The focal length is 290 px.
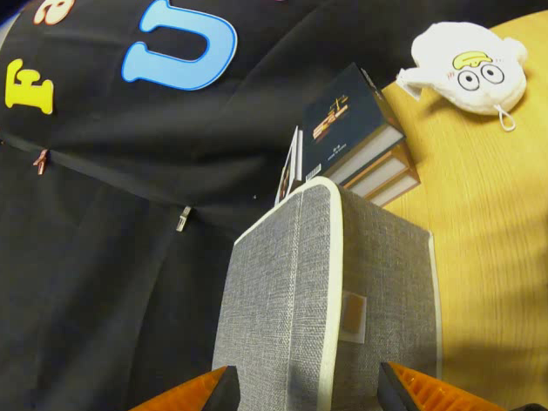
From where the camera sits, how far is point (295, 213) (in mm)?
278

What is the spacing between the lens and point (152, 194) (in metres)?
1.140

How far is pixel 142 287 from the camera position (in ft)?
3.090

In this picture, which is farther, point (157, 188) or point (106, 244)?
point (157, 188)

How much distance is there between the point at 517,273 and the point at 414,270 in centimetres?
11.5

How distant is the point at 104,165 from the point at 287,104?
0.747 meters

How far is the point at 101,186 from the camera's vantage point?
1075 mm

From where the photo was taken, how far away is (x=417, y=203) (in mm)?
373

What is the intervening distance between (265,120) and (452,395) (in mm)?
827

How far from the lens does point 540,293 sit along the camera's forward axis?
168mm

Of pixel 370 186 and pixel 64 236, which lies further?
pixel 64 236

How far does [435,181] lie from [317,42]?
0.481 m

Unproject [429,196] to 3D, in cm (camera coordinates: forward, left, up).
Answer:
(35.9, -21.5, 2.2)

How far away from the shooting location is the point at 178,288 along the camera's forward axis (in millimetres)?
995

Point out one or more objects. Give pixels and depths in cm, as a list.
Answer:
- wooden desk [495, 190]: 26.6 cm
- grey fabric storage box [320, 313]: 18.0 cm
- white plush toy [468, 69]: 25.0 cm

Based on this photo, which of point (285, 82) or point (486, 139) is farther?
point (285, 82)

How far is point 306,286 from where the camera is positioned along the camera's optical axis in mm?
209

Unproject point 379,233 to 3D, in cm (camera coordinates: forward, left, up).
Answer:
(24.8, -9.6, -2.8)
